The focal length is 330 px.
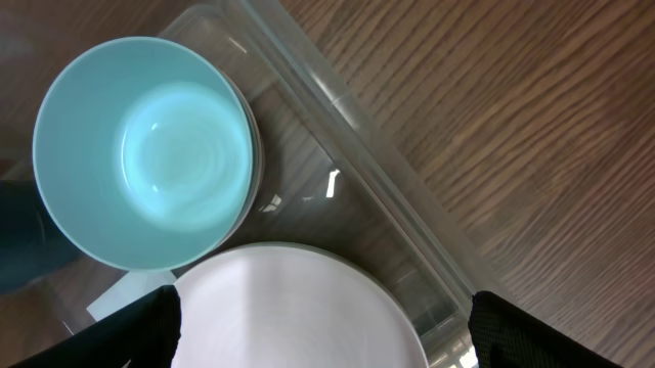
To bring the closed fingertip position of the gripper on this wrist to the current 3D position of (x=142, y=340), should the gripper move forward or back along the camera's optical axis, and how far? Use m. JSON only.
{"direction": "back", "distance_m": 0.020}

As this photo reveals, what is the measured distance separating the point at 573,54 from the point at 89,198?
0.309m

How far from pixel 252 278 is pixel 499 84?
20.0cm

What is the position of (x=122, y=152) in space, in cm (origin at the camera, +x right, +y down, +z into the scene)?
(-13.4, -2.1, 21.4)

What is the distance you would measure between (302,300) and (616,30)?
0.258 m

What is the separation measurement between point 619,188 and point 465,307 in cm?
12.5

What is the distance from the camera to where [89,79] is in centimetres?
17.6

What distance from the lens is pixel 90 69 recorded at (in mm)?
173

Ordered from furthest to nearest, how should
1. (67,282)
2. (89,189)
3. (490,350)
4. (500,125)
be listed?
(67,282) > (500,125) > (89,189) > (490,350)

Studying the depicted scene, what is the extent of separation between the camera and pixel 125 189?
216mm

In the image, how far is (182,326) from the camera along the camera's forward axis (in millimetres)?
211

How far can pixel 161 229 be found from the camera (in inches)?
8.28

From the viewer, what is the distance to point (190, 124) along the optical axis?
0.689 feet

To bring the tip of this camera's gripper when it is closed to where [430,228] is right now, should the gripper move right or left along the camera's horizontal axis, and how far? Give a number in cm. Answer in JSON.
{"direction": "right", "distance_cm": 7.0}

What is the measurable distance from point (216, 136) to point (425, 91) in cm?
13.8

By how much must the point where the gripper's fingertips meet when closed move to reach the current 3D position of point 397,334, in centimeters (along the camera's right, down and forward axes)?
(4.3, 5.8, 10.7)

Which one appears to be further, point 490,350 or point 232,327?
point 232,327

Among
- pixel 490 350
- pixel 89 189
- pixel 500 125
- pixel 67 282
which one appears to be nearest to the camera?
pixel 490 350

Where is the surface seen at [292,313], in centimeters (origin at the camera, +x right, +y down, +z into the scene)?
(-2.3, 8.2, 21.2)

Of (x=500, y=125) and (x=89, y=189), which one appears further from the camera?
(x=500, y=125)

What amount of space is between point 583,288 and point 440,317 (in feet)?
0.311

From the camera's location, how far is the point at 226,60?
23.2cm

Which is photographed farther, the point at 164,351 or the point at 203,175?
the point at 203,175

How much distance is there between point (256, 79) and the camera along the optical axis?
0.230 metres

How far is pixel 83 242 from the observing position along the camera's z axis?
176mm

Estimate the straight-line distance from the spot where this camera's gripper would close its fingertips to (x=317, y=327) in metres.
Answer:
0.131

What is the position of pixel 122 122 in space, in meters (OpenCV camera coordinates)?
(-0.127, -0.039, 0.204)
